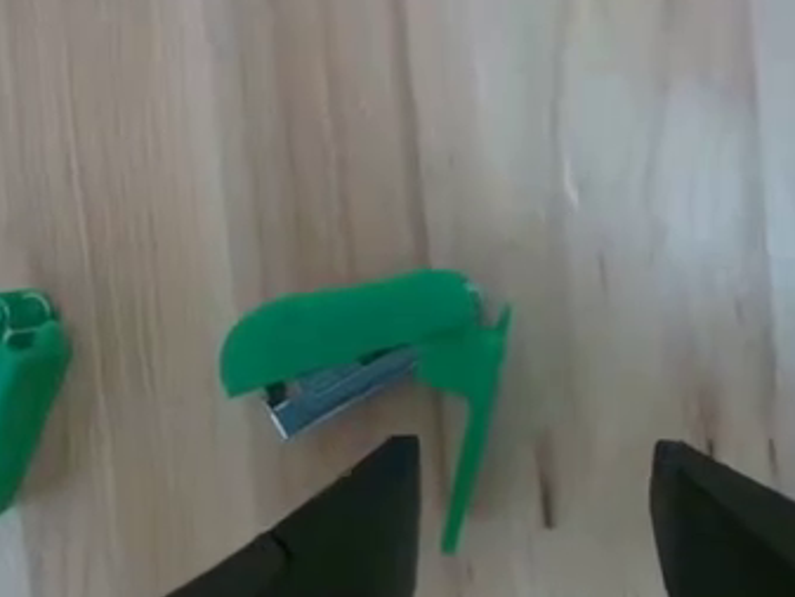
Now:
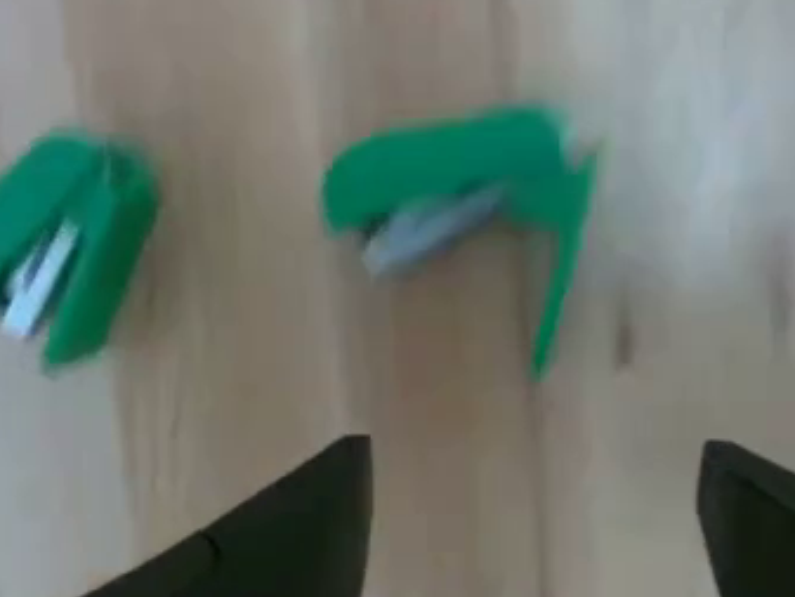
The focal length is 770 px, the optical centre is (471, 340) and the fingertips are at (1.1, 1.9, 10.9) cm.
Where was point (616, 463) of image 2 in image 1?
out of view
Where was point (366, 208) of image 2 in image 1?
[276, 369]
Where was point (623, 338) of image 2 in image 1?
[547, 501]
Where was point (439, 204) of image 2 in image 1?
[352, 364]
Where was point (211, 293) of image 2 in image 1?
[120, 458]
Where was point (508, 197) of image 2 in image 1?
[422, 355]
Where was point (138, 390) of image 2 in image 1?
[47, 550]
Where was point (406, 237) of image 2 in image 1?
[318, 399]
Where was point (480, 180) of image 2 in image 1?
[393, 339]
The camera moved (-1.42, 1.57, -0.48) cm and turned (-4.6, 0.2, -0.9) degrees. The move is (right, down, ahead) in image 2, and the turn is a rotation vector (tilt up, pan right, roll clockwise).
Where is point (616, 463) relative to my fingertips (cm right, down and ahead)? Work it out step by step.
Match in image 1: out of view, so can't triangulate
Depth ≈ 13.5 cm
Right of the camera = (x − centre x) × depth / focal length = (616 − 471) × 13.5 / 770 = 2.5 cm
Down from the camera = (y − centre y) × depth / focal length = (463 − 340) × 13.5 / 770 = 2.2 cm
Offset = (right, down, depth) − fingertips = (2.5, 2.2, 13.5) − (1.1, 1.9, 10.9) = (1.4, 0.3, 2.6) cm
If I closed now, would that point be between the fingertips? no
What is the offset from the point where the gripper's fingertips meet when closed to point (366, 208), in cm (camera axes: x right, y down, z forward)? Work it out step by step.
Match in image 1: (276, 369)
Lens distortion: small
Without the rotation = (276, 369) rotated by (4.6, -0.2, 0.9) degrees = (273, 304)
Disparity in y = 304 − 208 = 96 px
Pixels from centre = 304 − 340 = -36 px
Depth = (focal length × move down − pixels from centre × move ahead) / disparity = (770 × 1.57 − (-36) × (-0.48)) / 96 = (1208.9 − 17.28) / 96 = 1191.62 / 96 = 12.4 cm
Right of the camera = (x − centre x) × depth / focal length = (366 − 471) × 12.4 / 770 = -1.7 cm
Down from the camera = (y − centre y) × depth / focal length = (208 − 340) × 12.4 / 770 = -2.1 cm
Offset = (right, down, depth) − fingertips = (-1.7, -2.1, 12.4) − (1.1, 1.9, 10.9) = (-2.8, -4.0, 1.5) cm
If I closed now, would that point be between the fingertips? no
